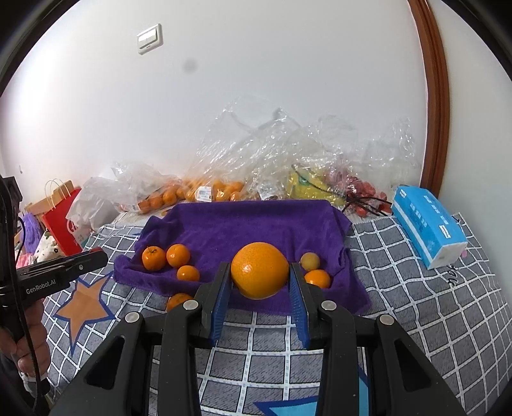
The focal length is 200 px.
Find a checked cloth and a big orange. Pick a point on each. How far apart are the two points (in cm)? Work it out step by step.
Checked cloth: pixel (400, 288), depth ≈ 20.4 cm
Big orange: pixel (260, 270), depth ≈ 10.3 cm
Gap across the image ≈ 20.1 cm
Depth gap = 20.4 - 10.3 = 10.1 cm
Total distance = sqrt(gap across the image^2 + depth gap^2) = sqrt(20.1^2 + 10.1^2) = 22.5 cm
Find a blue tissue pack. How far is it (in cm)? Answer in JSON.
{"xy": [427, 221], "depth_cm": 22.1}
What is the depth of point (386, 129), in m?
0.411
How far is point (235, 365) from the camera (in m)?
0.168
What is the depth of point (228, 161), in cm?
46.0
